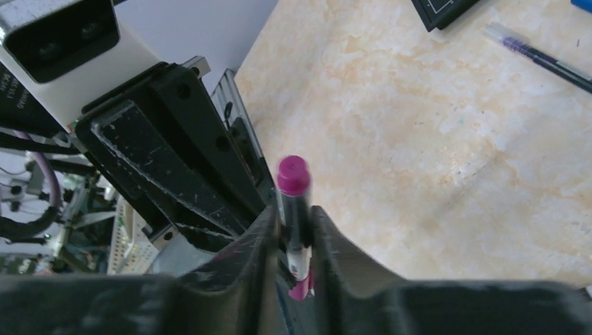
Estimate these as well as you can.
### Work out how far the surface at <566, 116> is from the surface at <452, 111>.
Options: 0.096 m | 0.050 m | 0.187 m | 0.364 m
0.096 m

### How far away from the viewer does the surface at <348, 49> sit?
Options: 0.104 m | 0.048 m | 0.488 m | 0.226 m
0.488 m

### Tell me if the surface at <566, 116> is farther away than the surface at <4, 98>.
Options: Yes | No
Yes

### what is distance of the surface at <452, 111> to the camera
Options: 0.180 m | 0.329 m
0.329 m

### distance camera the surface at <118, 83>
Options: 0.168 m | 0.317 m
0.168 m

### Depth-wise, the surface at <415, 121> or the surface at <200, 274>: which comes first?
Options: the surface at <415, 121> | the surface at <200, 274>
the surface at <200, 274>

### Say how far the surface at <415, 121> is from the surface at <118, 83>.
Options: 0.200 m | 0.296 m
0.296 m

